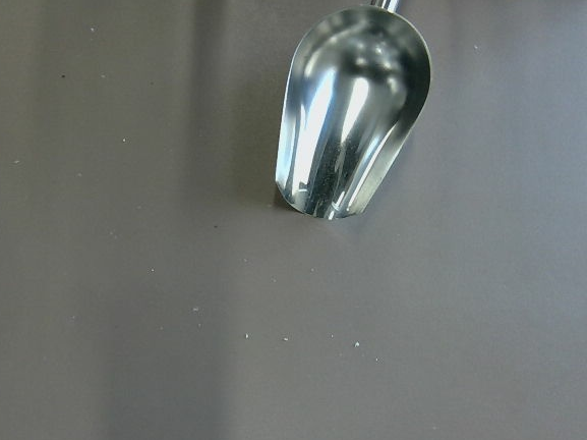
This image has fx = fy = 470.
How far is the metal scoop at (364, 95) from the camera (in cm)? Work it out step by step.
Real size ~ 9.5 cm
Edges: (288, 80), (421, 107)
Size in the image = sqrt((421 - 288)**2 + (107 - 80)**2) = 136 px
Depth = focal length * real size / size in the image = 470 * 9.5 / 136 = 32.8 cm
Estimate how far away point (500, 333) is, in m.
0.346
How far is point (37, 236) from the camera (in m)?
0.354
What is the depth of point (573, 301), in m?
0.348
